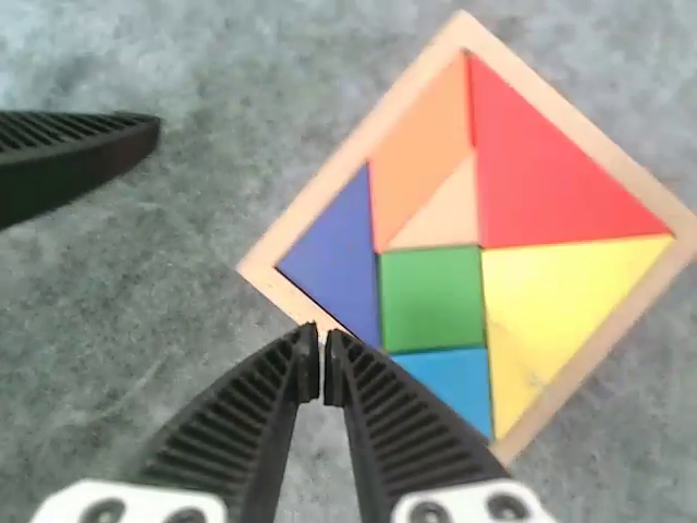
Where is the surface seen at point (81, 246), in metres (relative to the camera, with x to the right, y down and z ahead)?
(-0.097, -0.003, 0.183)

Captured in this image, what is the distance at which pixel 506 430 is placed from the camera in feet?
0.579

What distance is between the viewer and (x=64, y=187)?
121 millimetres

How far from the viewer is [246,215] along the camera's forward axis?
0.600ft

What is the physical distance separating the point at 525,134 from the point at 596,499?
138 mm

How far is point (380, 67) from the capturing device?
18.3 cm

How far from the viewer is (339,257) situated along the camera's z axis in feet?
0.585

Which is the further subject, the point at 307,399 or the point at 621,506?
the point at 621,506

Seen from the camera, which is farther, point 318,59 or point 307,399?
point 318,59

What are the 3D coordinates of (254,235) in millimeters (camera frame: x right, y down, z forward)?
(-33, -7, 183)

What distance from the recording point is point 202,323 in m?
0.183

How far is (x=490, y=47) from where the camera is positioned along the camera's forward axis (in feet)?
0.580

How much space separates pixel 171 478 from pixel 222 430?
1.4 centimetres

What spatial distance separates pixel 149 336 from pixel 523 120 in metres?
0.155

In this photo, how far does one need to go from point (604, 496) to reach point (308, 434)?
114mm

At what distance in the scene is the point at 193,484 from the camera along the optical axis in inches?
3.06

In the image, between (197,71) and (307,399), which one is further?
(197,71)

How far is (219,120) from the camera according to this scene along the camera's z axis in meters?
0.183

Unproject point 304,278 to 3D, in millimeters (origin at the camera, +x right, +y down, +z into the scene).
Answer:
(-14, 8, 179)

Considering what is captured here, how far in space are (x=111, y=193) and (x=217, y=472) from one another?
134 mm

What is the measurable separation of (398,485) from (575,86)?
0.163 meters
